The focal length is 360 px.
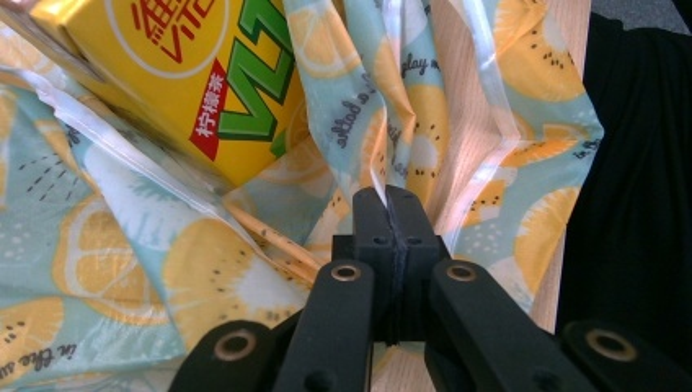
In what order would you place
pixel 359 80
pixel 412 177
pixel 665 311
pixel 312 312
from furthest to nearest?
pixel 665 311
pixel 412 177
pixel 359 80
pixel 312 312

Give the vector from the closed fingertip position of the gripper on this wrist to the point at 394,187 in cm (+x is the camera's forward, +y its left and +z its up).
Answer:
(0.2, -0.6, 1.0)

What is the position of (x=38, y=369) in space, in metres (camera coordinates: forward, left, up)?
(0.131, 0.114, -0.064)

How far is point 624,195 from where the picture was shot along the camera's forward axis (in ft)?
0.669

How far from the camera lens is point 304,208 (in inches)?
6.19

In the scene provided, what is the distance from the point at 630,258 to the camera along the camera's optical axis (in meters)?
0.191

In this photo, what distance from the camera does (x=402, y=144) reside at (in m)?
0.126

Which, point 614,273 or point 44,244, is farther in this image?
point 614,273

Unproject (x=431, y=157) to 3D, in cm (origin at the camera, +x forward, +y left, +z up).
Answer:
(13.9, -3.3, 1.5)

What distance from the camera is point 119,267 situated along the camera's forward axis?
0.493 ft

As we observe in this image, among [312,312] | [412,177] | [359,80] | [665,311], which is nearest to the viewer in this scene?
[312,312]

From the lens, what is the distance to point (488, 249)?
0.116 metres

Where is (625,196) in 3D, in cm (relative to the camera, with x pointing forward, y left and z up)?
(20.3, -16.2, 0.0)

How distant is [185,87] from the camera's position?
0.343ft

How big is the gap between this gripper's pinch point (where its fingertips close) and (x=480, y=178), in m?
0.050

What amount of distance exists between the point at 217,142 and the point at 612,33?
0.909 ft

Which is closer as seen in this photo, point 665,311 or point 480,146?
point 480,146

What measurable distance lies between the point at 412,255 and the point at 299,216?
3.33 inches

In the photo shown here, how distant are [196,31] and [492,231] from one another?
11.1 centimetres

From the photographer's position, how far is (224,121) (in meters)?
0.124

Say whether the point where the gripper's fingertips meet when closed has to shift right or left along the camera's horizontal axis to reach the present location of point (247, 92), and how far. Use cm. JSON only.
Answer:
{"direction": "left", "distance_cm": 4.5}

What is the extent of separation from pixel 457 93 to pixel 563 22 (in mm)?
67

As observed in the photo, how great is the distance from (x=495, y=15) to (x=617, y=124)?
0.136 m

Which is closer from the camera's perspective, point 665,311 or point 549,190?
point 549,190

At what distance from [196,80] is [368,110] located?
5.4cm

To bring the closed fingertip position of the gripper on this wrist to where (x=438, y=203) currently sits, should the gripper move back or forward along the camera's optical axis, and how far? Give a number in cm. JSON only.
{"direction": "forward", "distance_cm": 2.2}

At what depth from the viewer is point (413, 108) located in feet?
0.480
